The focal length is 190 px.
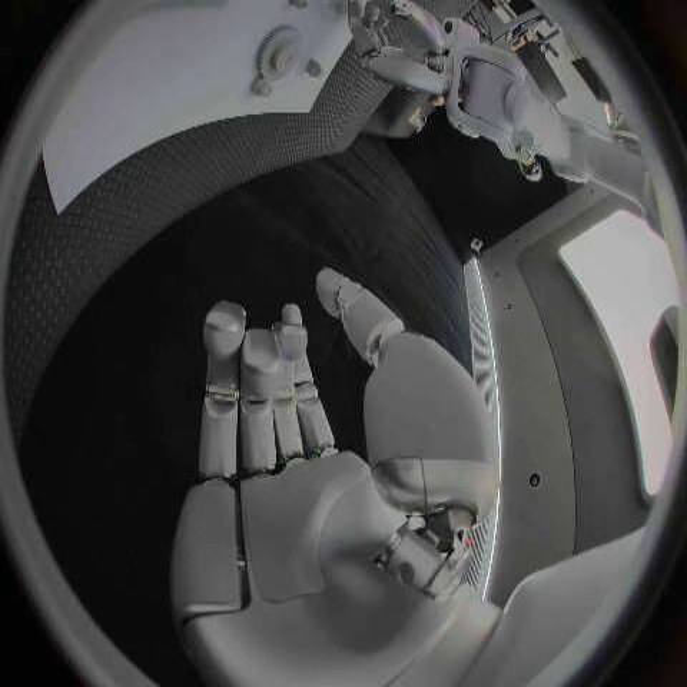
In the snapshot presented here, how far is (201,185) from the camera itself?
0.19 meters

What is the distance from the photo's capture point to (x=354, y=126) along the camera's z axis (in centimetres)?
47.0

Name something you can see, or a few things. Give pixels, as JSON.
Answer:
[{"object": "task board", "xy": [159, 73]}, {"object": "counter", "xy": [161, 96]}]

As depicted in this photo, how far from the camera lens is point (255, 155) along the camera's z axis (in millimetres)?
250

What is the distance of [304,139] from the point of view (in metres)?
0.33

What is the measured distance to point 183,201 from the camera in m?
0.18
